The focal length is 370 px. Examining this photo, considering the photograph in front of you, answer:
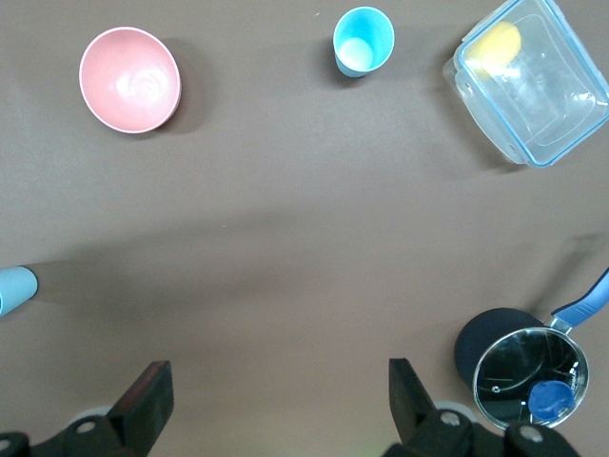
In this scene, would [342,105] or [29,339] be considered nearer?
[342,105]

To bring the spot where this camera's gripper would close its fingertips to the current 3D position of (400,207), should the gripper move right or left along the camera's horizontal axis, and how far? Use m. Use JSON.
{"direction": "right", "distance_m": 0.155}

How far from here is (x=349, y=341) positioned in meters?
0.612

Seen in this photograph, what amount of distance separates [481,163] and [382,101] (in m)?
0.180

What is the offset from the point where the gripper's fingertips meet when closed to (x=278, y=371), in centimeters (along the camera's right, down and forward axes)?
(-3.8, 18.0, 45.8)

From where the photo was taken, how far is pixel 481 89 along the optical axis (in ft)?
1.572

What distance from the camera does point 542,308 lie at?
60.4 centimetres

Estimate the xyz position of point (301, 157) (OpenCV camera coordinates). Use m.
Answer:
(-0.009, -0.109, 0.557)

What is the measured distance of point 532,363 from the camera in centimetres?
56.2

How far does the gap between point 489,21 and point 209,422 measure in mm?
745

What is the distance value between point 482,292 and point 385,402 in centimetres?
25.0

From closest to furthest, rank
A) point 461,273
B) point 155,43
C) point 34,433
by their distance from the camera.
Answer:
point 155,43 → point 461,273 → point 34,433

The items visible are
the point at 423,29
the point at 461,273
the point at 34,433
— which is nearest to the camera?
the point at 423,29

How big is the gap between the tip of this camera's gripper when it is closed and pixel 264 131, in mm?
441

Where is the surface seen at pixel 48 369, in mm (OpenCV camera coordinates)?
(-438, 237, 616)

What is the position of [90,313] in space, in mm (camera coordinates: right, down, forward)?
(-355, 138, 600)

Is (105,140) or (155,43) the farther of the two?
(105,140)

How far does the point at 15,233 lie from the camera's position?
1.887ft

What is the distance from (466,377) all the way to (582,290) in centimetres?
24.1

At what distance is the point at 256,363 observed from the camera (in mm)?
618

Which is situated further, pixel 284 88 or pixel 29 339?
pixel 29 339

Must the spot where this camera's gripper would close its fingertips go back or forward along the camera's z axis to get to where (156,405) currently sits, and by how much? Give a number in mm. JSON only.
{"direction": "back", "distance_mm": 31}

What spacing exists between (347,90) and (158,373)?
49.3 cm

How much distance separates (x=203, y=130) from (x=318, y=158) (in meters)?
0.177

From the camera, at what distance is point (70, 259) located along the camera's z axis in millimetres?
583

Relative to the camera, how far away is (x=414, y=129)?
55.0 centimetres

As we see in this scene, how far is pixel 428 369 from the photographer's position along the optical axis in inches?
24.54
